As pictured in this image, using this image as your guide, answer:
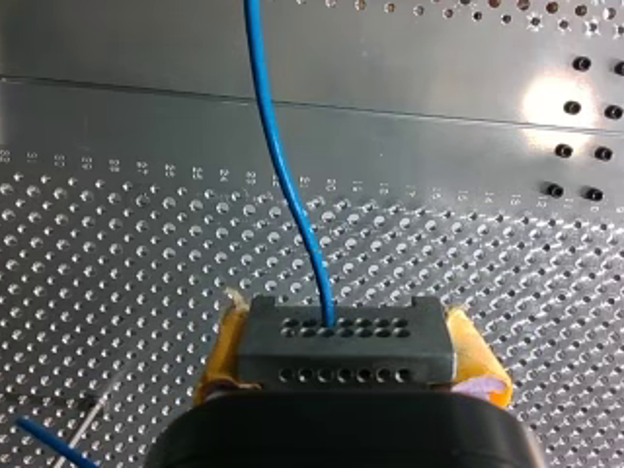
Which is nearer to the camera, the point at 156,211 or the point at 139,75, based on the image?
the point at 139,75

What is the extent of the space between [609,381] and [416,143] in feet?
0.85

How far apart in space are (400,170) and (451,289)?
0.10 meters

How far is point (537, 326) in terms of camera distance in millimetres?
467

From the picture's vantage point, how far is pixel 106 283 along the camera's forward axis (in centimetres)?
47.3

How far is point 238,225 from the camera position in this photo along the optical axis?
45.1cm

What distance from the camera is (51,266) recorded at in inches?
18.32

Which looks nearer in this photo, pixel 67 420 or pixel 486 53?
pixel 486 53

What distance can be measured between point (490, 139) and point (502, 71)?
0.05m

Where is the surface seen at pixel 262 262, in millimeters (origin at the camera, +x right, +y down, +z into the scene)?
(-39, 22, 459)

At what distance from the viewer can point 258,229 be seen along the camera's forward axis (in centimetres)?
45.1

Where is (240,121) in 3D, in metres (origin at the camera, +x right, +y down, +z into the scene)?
(-0.051, -0.081, 0.429)

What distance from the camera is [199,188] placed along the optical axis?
444mm

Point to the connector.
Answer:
[350,355]

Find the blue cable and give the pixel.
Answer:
(281, 184)

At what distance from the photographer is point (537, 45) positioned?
407 mm

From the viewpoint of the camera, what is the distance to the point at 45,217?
0.46 m

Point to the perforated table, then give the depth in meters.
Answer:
[603, 322], 0.466 meters

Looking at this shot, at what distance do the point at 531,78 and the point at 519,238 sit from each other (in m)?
0.12

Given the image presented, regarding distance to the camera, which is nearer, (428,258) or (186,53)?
(186,53)
